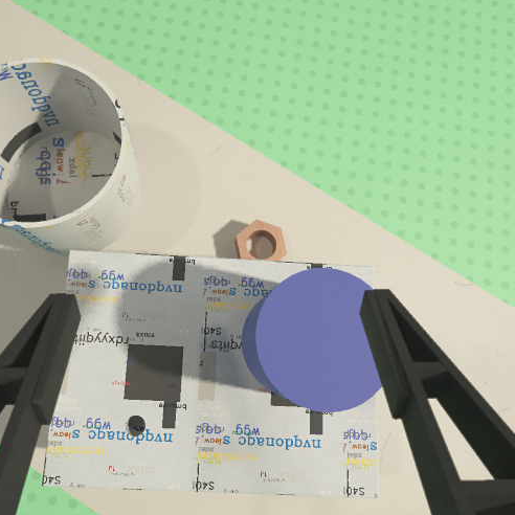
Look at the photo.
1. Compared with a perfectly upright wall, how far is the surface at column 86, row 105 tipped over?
1°.
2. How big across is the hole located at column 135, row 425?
0.8 centimeters.
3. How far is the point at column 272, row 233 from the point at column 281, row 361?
12.5 centimeters.
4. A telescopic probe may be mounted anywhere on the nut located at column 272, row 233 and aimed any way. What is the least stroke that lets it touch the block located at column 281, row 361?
0.4 centimeters.
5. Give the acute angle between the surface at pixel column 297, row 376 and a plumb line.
90°.
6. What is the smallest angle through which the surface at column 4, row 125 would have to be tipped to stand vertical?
1°.
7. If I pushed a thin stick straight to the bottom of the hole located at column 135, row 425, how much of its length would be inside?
1.4 centimeters.
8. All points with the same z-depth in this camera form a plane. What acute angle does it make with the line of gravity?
77°.
